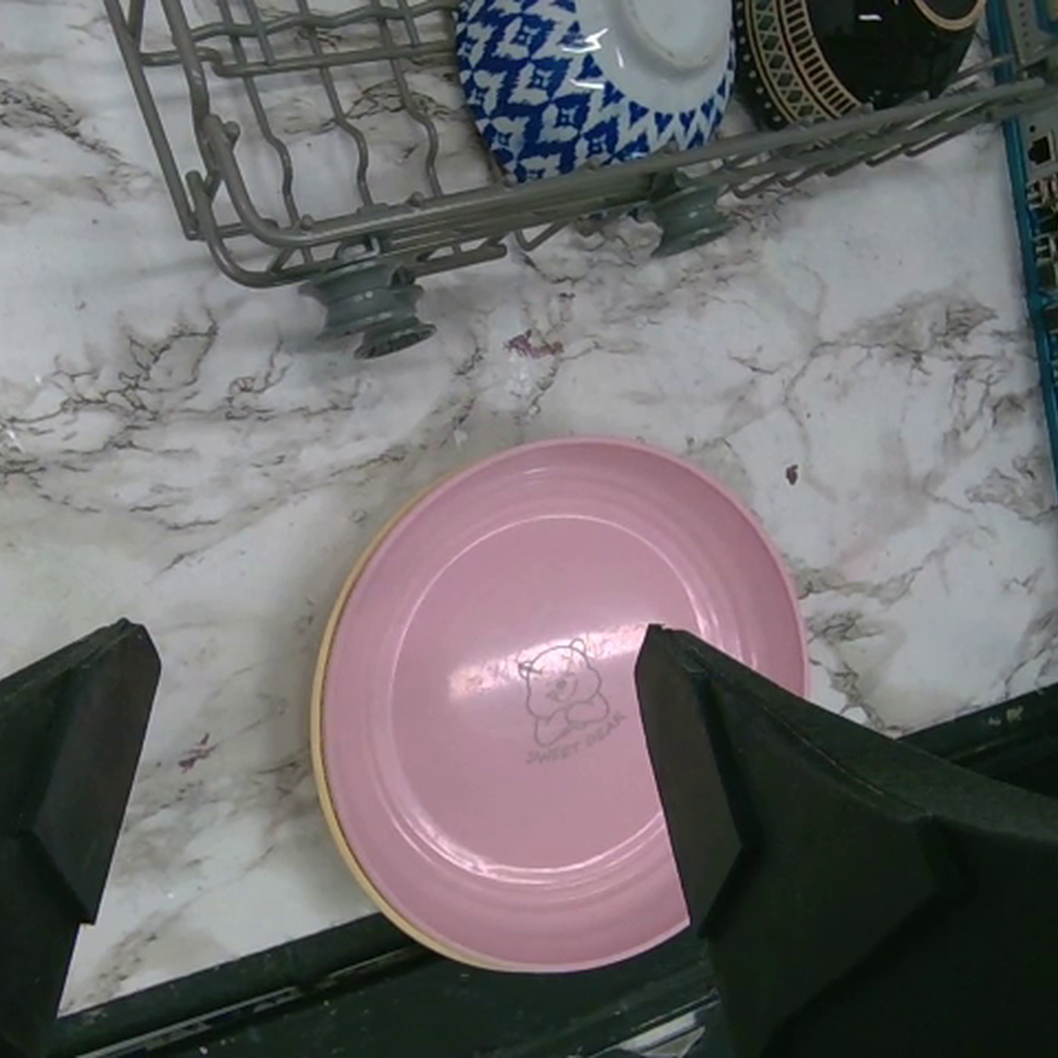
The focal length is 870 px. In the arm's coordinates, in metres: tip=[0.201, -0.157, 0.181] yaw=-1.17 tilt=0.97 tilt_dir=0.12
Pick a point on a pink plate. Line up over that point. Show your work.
Pink plate: pixel (481, 743)
Spot straight below the gripper: (228, 611)
Offset right in the image ≈ 0.093 m
Offset up in the image ≈ -0.051 m
Image right, in the arm's axes = (cos(yaw), sin(yaw)) = (cos(-1.17), sin(-1.17)) = (0.390, -0.921)
Image up, in the arm's axes = (-sin(yaw), cos(yaw)) = (0.921, 0.390)
Move = offset right × image right + offset up × image up = 0.093 × (0.390, -0.921) + (-0.051) × (0.921, 0.390) = (-0.011, -0.106) m
New position = tip + move = (0.201, -0.157) + (-0.011, -0.106) = (0.190, -0.263) m
Distance to move = √((-0.011)² + (-0.106)²) = 0.107 m
Already lined up (within 0.02 m)? 0.107 ≥ 0.02, so no
